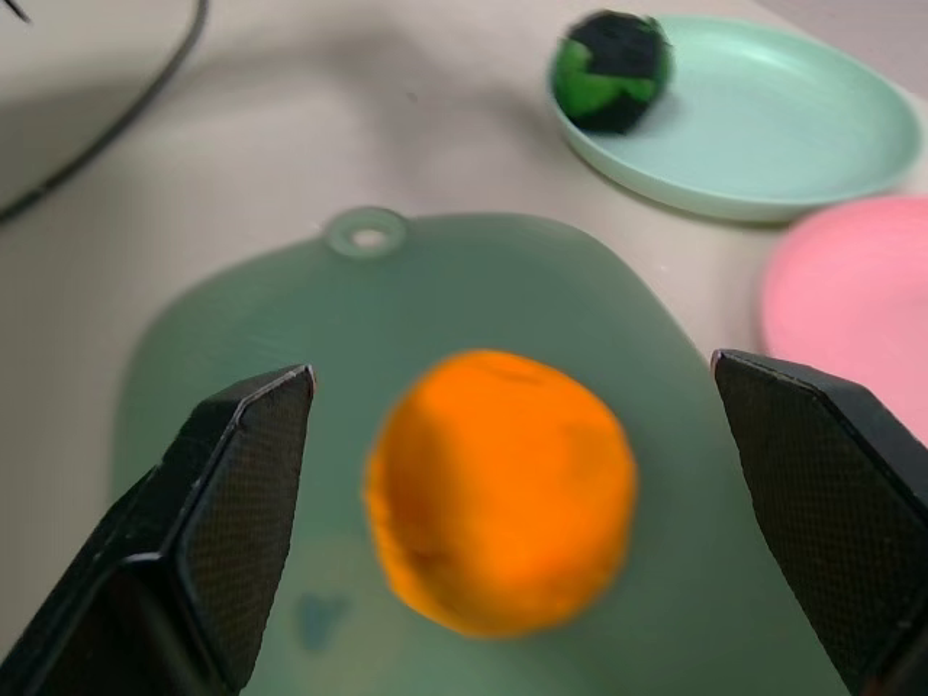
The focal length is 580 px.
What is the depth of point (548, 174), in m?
0.30
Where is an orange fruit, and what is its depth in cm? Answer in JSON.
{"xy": [500, 486], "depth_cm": 13.0}
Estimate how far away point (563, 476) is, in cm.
13.5
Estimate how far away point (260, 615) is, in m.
0.07
